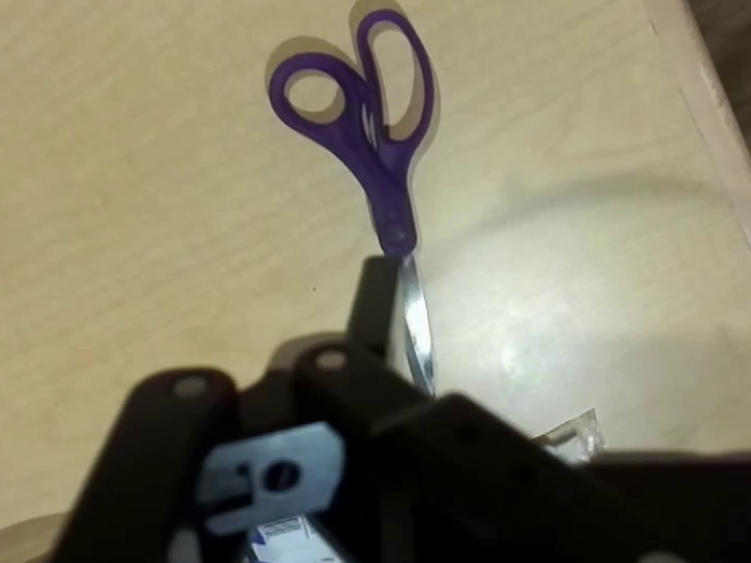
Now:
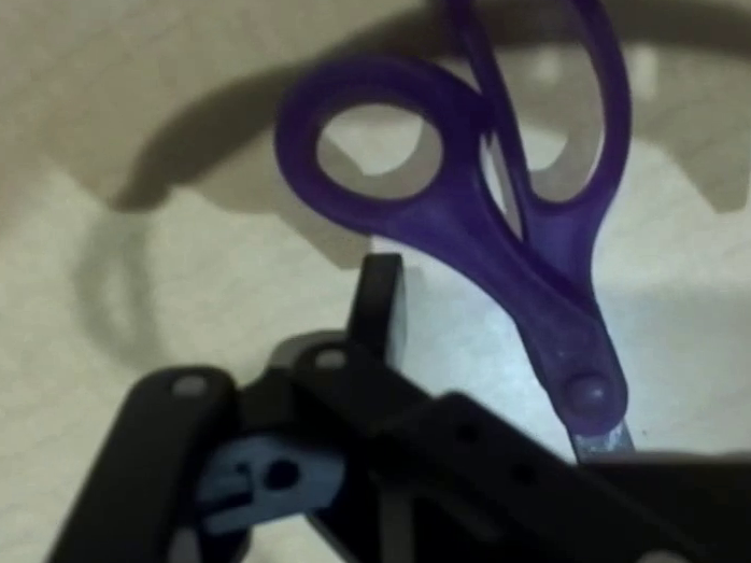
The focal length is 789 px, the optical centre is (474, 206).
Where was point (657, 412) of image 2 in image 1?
[424, 238]
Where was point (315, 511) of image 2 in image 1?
on the gripper
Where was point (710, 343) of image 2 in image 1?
[450, 202]
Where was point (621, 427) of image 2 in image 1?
[403, 245]
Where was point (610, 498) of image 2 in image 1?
on the gripper
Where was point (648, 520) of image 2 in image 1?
on the gripper
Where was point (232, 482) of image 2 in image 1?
on the gripper
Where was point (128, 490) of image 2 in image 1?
on the gripper
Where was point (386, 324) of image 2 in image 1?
on the gripper
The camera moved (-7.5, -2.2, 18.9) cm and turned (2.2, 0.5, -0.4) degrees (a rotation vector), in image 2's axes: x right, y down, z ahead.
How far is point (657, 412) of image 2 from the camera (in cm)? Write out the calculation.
Same point in image 1: (424, 238)
Lens distortion: small
Corrected for the turn = (424, 238) rotated by (-2.2, -0.5, 0.4) degrees = (417, 268)
Disparity in x = 417 − 657 = -240 px
Pixels from centre = 417 − 474 = -57 px
Depth = (focal length × move right − pixels from centre × move ahead) / disparity = (789 × (-7.5) − (-57) × 18.9) / (-240) = (-5917.5 − (-1077.3)) / (-240) = -4840.2 / (-240) = 20.2 cm
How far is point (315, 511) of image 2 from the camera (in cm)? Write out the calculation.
Same point in image 1: it moves with the camera, so can't triangulate
Estimated depth ≈ 11.6 cm
